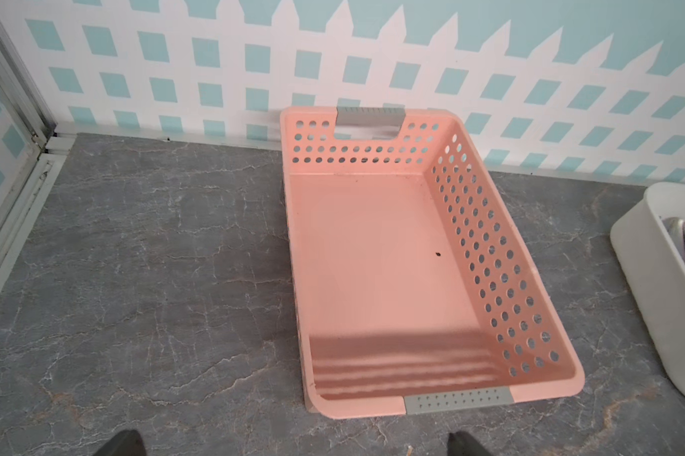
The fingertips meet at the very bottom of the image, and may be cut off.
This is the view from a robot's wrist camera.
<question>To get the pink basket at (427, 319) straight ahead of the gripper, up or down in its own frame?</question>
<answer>Down.</answer>
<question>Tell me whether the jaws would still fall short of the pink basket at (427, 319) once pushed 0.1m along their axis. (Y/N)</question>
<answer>Y.</answer>
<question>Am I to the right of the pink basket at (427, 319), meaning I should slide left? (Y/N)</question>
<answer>N.</answer>
